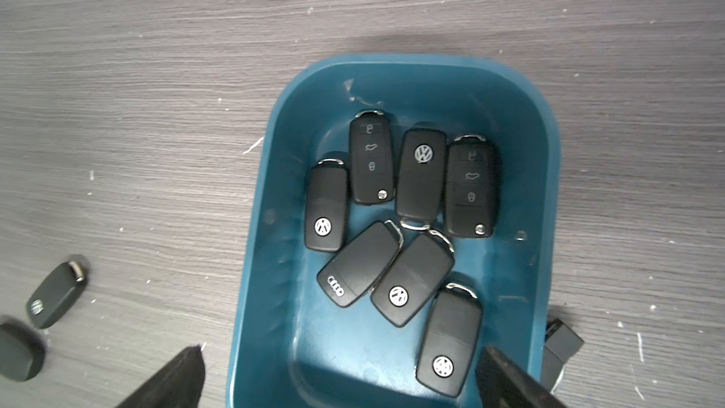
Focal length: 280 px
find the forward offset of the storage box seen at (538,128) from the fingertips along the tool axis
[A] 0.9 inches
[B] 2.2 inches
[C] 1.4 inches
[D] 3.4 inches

[D] 3.4 inches

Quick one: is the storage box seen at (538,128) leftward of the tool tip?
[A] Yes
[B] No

[B] No

